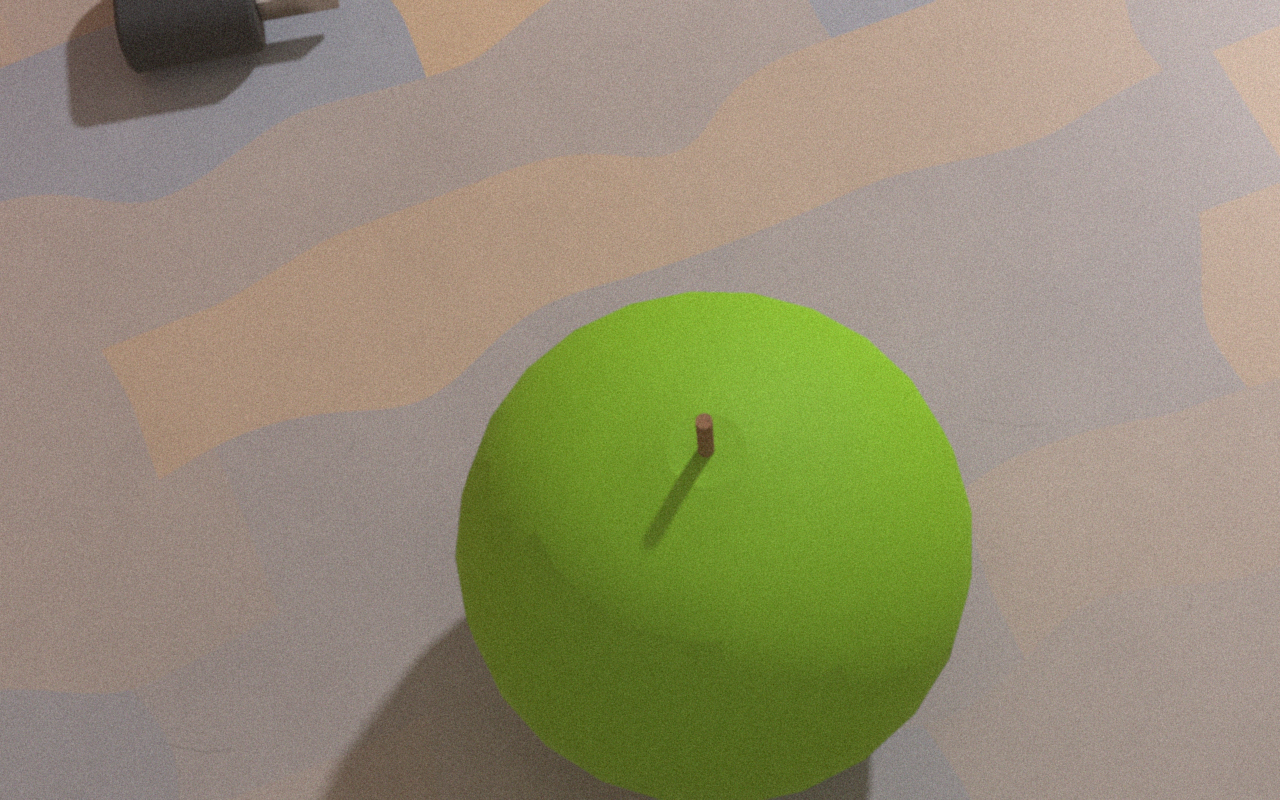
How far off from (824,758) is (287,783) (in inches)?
4.10

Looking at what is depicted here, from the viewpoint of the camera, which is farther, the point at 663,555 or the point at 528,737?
the point at 528,737

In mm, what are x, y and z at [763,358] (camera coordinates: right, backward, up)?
(19, -331, 6)

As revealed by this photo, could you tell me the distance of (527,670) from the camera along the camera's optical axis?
0.332 metres

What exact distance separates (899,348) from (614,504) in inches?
4.31

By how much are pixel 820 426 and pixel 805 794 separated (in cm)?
8.3

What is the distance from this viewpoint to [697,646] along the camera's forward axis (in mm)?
317

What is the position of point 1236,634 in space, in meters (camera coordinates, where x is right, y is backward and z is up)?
(0.106, -0.385, -0.042)

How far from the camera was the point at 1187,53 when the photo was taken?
0.438 m

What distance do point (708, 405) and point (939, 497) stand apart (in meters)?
0.040

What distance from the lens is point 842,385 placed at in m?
0.331

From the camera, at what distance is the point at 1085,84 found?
17.16 inches

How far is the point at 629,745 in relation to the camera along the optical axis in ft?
1.079

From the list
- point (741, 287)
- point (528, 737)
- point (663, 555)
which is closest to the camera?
point (663, 555)

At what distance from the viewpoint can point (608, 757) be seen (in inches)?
13.15

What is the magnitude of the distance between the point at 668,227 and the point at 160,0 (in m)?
0.113

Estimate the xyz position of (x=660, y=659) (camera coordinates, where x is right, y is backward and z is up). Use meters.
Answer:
(0.003, -0.319, -0.038)

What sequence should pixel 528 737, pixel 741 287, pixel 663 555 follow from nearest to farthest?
pixel 663 555 → pixel 528 737 → pixel 741 287

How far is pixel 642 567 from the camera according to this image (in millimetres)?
318

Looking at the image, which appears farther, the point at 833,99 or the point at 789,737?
the point at 833,99

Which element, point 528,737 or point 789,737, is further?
point 528,737

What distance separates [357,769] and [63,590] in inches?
2.63

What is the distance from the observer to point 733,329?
13.21 inches
